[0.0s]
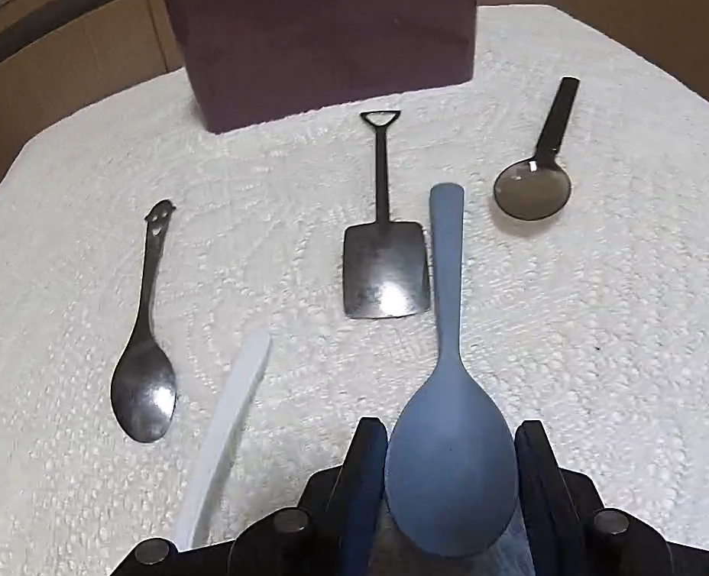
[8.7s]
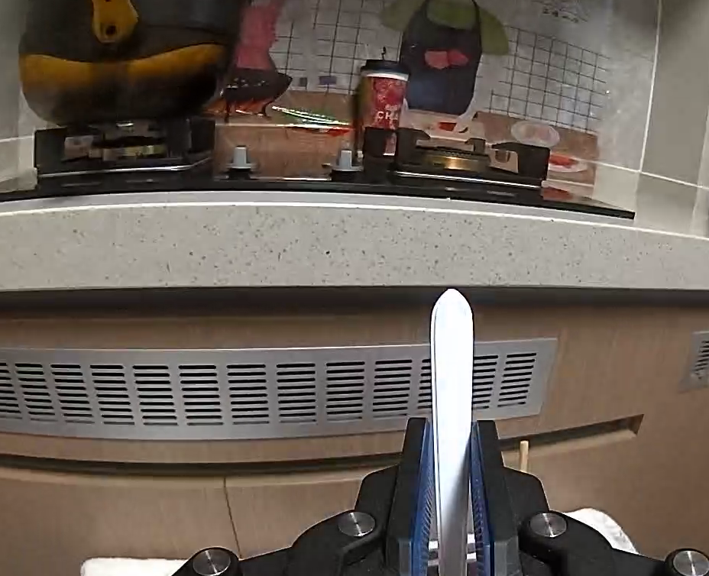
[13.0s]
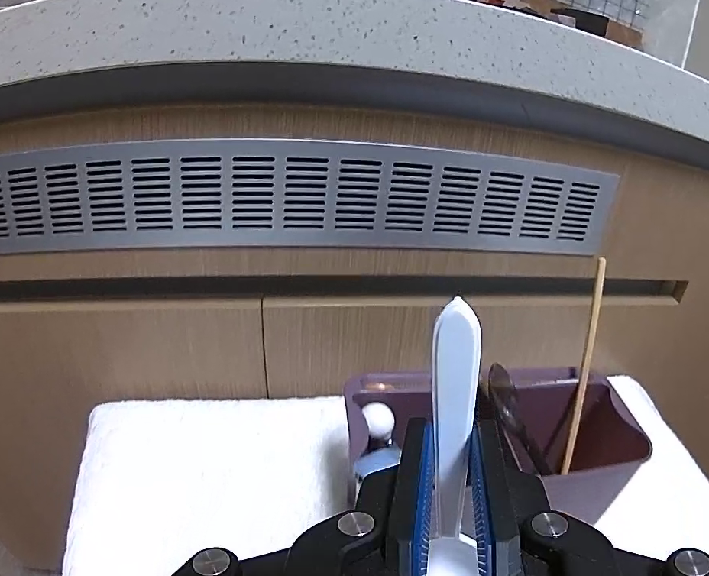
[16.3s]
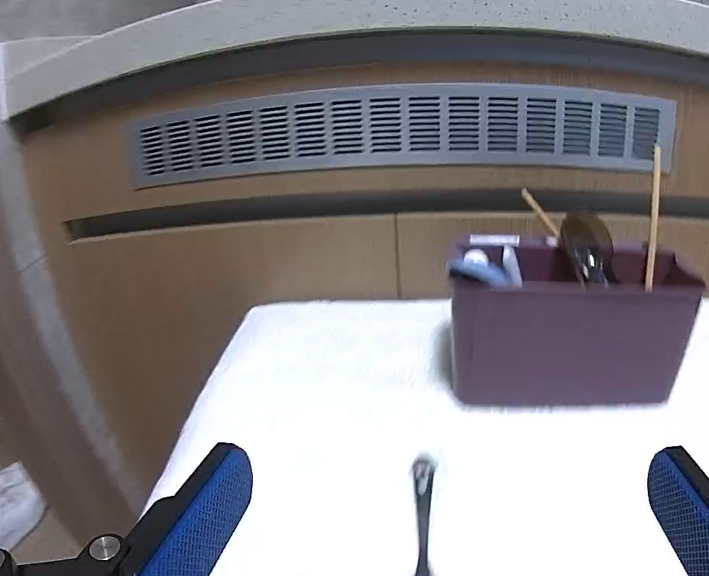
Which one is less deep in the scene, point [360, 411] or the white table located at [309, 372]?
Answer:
Point [360, 411]
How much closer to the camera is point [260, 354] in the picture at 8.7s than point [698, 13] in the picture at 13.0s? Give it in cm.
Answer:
39.7 centimetres
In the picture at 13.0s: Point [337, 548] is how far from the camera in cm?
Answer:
7.6 centimetres
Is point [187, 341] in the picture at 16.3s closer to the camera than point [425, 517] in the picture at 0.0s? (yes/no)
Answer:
No
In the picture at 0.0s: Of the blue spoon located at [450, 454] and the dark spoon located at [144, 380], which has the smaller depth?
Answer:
The blue spoon
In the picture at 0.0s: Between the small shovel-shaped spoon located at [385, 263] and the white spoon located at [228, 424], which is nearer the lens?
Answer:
The white spoon
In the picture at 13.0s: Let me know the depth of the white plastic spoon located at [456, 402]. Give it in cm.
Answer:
11.4 centimetres
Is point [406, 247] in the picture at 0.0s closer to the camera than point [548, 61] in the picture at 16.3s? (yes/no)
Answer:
Yes
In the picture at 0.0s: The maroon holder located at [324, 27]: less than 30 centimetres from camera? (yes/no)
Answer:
Yes
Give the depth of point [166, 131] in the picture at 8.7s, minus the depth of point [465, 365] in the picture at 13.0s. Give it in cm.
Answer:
37.7 centimetres
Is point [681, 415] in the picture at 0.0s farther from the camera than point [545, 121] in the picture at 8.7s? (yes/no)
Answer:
No
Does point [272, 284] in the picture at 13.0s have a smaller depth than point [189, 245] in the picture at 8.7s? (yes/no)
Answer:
No
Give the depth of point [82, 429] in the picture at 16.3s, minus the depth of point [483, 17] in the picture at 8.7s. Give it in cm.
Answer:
-16.8 centimetres
